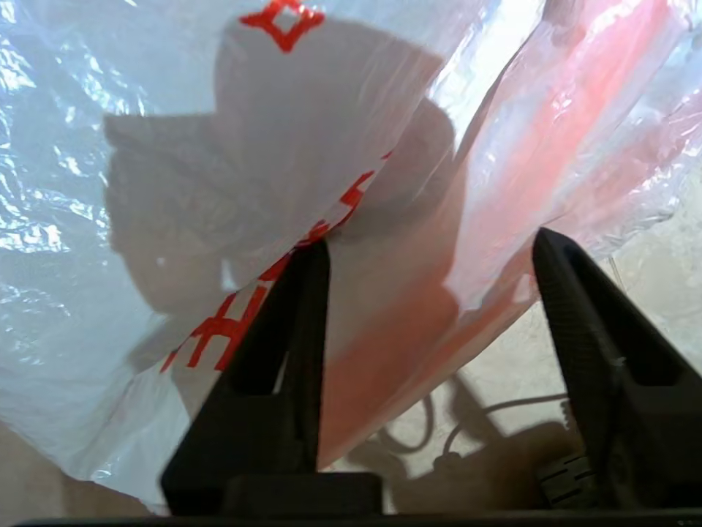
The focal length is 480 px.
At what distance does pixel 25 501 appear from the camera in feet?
1.462

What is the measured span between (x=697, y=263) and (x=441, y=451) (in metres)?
0.287

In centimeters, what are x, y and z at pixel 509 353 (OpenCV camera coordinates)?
(14.1, 8.1, 42.0)

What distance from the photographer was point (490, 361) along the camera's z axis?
42.3 cm

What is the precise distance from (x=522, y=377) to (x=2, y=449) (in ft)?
1.529

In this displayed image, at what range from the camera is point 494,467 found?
44.6 centimetres

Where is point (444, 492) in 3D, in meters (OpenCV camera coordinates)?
(0.089, 0.222, 0.453)

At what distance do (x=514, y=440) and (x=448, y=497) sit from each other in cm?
8.5

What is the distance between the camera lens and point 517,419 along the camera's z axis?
1.425ft

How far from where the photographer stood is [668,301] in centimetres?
40.6

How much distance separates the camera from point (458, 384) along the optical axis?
428mm

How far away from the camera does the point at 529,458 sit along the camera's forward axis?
0.443m

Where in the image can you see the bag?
[330, 220]

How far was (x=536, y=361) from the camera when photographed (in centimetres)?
42.1

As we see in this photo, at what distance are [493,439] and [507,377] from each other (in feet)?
0.212
